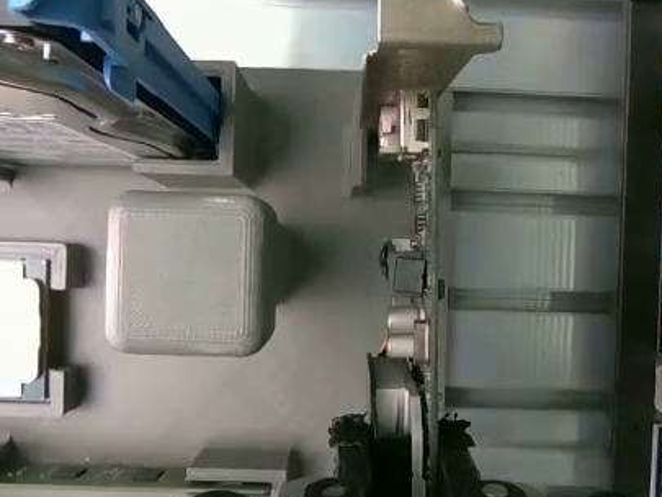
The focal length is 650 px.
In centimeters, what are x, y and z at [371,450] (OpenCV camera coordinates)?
(0.9, 4.3, 13.8)

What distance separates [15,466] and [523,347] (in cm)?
19.9

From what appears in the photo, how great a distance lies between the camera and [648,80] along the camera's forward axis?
0.23 m

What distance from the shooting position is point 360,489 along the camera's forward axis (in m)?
0.11

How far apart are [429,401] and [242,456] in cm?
12.4

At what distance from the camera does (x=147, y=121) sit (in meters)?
0.16

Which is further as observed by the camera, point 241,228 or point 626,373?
point 626,373

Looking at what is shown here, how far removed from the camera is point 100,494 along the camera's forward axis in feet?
0.83

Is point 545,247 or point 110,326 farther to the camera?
point 545,247

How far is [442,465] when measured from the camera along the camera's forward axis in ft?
0.42

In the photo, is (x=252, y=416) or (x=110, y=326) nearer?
(x=110, y=326)

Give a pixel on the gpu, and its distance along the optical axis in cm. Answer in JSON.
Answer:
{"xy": [407, 288], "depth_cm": 15.7}

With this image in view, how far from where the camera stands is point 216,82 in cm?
21.4

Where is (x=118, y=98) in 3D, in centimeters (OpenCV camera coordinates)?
(-4.4, -3.1, 13.6)

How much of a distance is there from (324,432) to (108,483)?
0.08 meters

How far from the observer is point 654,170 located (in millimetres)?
234

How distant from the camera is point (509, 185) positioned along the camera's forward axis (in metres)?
0.25

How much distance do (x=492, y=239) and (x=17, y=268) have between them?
7.07 inches
